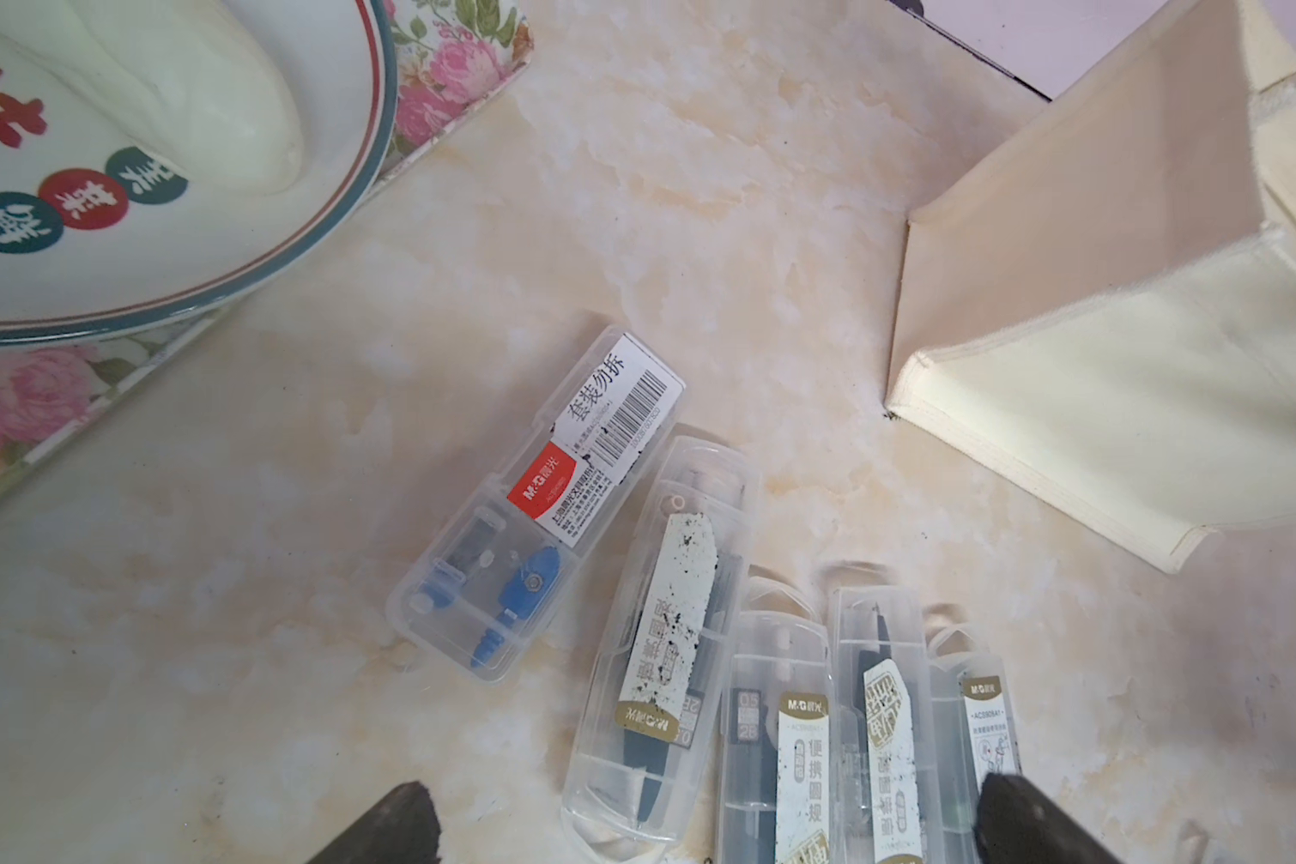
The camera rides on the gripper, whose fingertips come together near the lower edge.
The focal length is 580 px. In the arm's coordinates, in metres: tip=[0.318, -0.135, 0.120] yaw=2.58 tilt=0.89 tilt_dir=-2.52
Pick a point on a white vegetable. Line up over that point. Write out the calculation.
White vegetable: at (172, 69)
Going straight down, the gripper lands at: (570, 770)
Offset right in the image ≈ -0.122 m
Offset up in the image ≈ 0.160 m
Image right, in the arm's axes = (cos(yaw), sin(yaw)) = (cos(2.58), sin(2.58)) = (-0.846, 0.533)
Image up, in the arm's axes = (-sin(yaw), cos(yaw)) = (-0.533, -0.846)
Move = offset right × image right + offset up × image up = -0.122 × (-0.846, 0.533) + 0.160 × (-0.533, -0.846) = (0.018, -0.200) m
Target = tip + move = (0.318, -0.135) + (0.018, -0.200) = (0.336, -0.335) m
Distance to move = √(0.018² + (-0.200)²) = 0.201 m
Lined up before moving (within 0.02 m)? 0.201 ≥ 0.02, so no
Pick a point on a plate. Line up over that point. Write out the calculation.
Plate: at (39, 238)
Going straight down, the gripper lands at: (570, 770)
Offset right in the image ≈ -0.153 m
Offset up in the image ≈ 0.129 m
Image right, in the arm's axes = (cos(yaw), sin(yaw)) = (cos(2.58), sin(2.58)) = (-0.846, 0.533)
Image up, in the arm's axes = (-sin(yaw), cos(yaw)) = (-0.533, -0.846)
Move = offset right × image right + offset up × image up = -0.153 × (-0.846, 0.533) + 0.129 × (-0.533, -0.846) = (0.061, -0.191) m
Target = tip + move = (0.318, -0.135) + (0.061, -0.191) = (0.379, -0.326) m
Distance to move = √(0.061² + (-0.191)²) = 0.201 m
Lined up before moving (within 0.02 m)? 0.201 ≥ 0.02, so no
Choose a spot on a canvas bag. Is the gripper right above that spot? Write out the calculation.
Canvas bag: at (1127, 352)
Going straight down, the gripper lands at: (570, 770)
Offset right in the image ≈ 0.191 m
Offset up in the image ≈ 0.139 m
Image right, in the arm's axes = (cos(yaw), sin(yaw)) = (cos(2.58), sin(2.58)) = (-0.846, 0.533)
Image up, in the arm's axes = (-sin(yaw), cos(yaw)) = (-0.533, -0.846)
Move = offset right × image right + offset up × image up = 0.191 × (-0.846, 0.533) + 0.139 × (-0.533, -0.846) = (-0.236, -0.016) m
Target = tip + move = (0.318, -0.135) + (-0.236, -0.016) = (0.082, -0.151) m
Distance to move = √((-0.236)² + (-0.016)²) = 0.237 m
Lined up (within 0.02 m)? 0.237 ≥ 0.02, so no
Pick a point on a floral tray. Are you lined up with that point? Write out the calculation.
Floral tray: at (457, 55)
Going straight down, the gripper lands at: (570, 770)
Offset right in the image ≈ -0.064 m
Offset up in the image ≈ 0.249 m
Image right, in the arm's axes = (cos(yaw), sin(yaw)) = (cos(2.58), sin(2.58)) = (-0.846, 0.533)
Image up, in the arm's axes = (-sin(yaw), cos(yaw)) = (-0.533, -0.846)
Move = offset right × image right + offset up × image up = -0.064 × (-0.846, 0.533) + 0.249 × (-0.533, -0.846) = (-0.079, -0.245) m
Target = tip + move = (0.318, -0.135) + (-0.079, -0.245) = (0.239, -0.380) m
Distance to move = √((-0.079)² + (-0.245)²) = 0.257 m
Lined up (within 0.02 m)? 0.257 ≥ 0.02, so no
